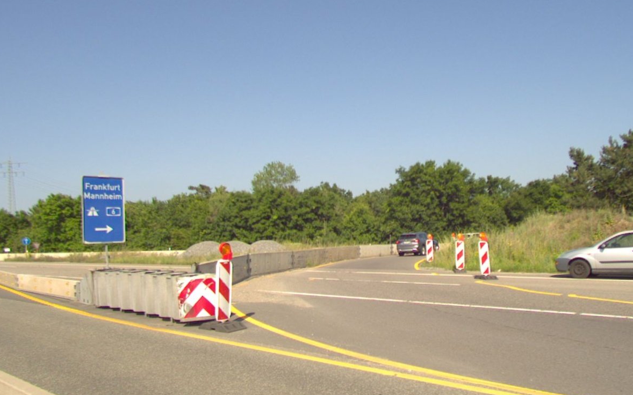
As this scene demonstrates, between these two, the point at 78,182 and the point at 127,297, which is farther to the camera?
the point at 78,182

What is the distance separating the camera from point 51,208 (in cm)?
7710

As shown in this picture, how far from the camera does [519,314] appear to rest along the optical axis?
9073mm

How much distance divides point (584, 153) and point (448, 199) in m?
23.1

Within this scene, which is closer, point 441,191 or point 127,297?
point 127,297

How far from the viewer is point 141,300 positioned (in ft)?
37.1

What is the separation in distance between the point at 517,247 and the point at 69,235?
6757 cm

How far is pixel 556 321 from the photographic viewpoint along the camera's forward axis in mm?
8298

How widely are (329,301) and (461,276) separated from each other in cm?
809

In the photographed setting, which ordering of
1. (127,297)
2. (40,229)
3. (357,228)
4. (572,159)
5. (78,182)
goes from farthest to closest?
1. (40,229)
2. (357,228)
3. (572,159)
4. (78,182)
5. (127,297)

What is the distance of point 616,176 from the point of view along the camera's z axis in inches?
1593

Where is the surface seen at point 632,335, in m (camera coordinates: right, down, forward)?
(4.37, 1.85, 7.06)

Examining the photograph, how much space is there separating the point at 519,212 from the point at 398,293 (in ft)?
193

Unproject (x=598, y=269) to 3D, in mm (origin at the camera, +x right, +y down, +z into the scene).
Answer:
(8440, 2100, 15497)

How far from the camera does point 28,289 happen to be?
1776cm

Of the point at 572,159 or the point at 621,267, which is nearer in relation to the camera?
the point at 621,267

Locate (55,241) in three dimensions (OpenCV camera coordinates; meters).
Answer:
(-37.46, 6.34, 79.28)

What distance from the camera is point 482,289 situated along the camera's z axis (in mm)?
12992

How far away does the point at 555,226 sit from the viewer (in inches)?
1083

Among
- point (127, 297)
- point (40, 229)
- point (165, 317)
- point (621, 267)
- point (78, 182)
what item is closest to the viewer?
point (165, 317)

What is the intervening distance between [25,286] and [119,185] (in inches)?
186

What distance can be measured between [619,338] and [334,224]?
200 ft

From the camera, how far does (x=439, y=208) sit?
223ft
